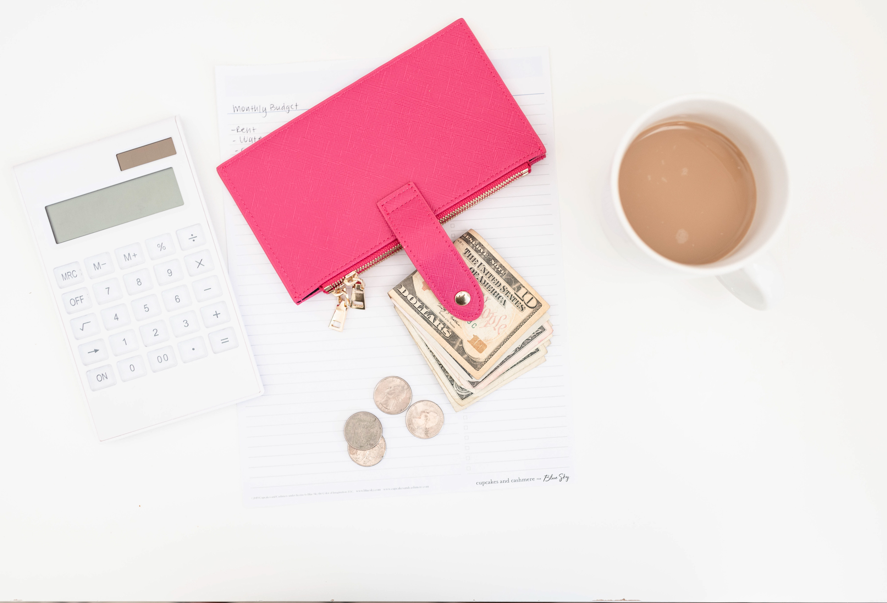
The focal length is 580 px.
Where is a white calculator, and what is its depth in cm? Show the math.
Location: (137, 280)
Edge pixels: (95, 144), (182, 416)
Apparent span = sqrt((182 - 95)^2 + (416 - 144)^2) = 286 px
Actual span: about 18.0 cm
Depth = focal length * actual span / apparent span = 580 * 18.0 / 286 = 36.5 cm
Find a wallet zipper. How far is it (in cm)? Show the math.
Location: (393, 250)
Edge pixels: (331, 321), (527, 163)
Apparent span = sqrt((527 - 331)^2 + (321 - 163)^2) = 252 px
Actual span: about 16.0 cm
Depth = focal length * actual span / apparent span = 580 * 16.0 / 252 = 36.8 cm
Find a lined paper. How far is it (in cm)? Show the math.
Location: (378, 336)
Edge pixels: (354, 63), (410, 492)
Apparent span = sqrt((410 - 354)^2 + (492 - 63)^2) = 433 px
Actual span: about 28.3 cm
Depth = focal length * actual span / apparent span = 580 * 28.3 / 433 = 37.9 cm
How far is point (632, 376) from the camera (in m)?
0.379
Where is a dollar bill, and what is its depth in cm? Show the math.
Location: (491, 323)
Edge pixels: (394, 302), (544, 315)
Apparent span = sqrt((544 - 394)^2 + (315 - 302)^2) = 151 px
Actual span: about 9.4 cm
Depth = focal length * actual span / apparent span = 580 * 9.4 / 151 = 36.1 cm
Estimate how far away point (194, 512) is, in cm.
37.8
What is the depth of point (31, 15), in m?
0.379
